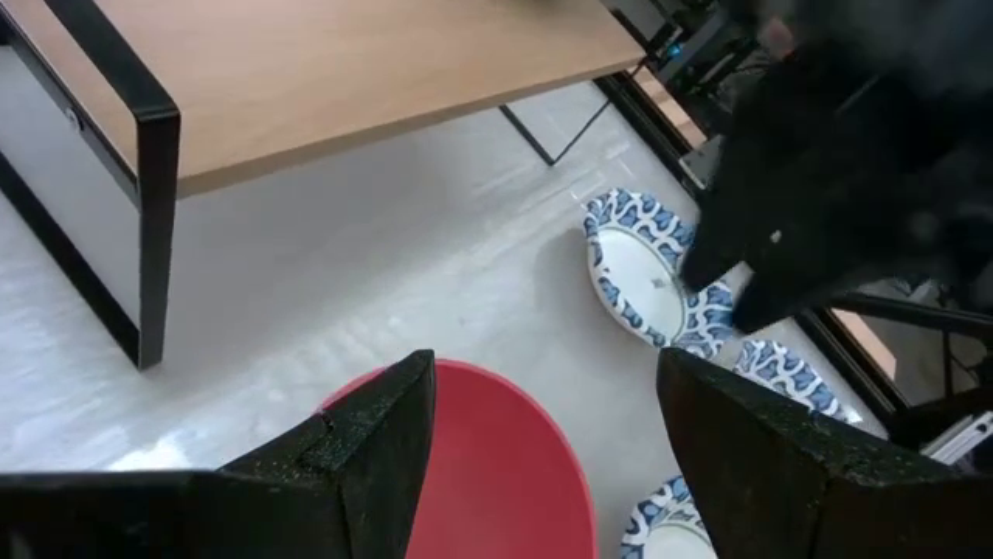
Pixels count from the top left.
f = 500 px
Question: Q: in the tool frame, how should the end effector translate to align with the red bowl @ (505, 506)?
Answer: left 0.008 m; down 0.148 m

Question: How far is the red bowl @ (505, 506) beyond where the jaws currently end, along the gripper axis?
Answer: 0.116 m

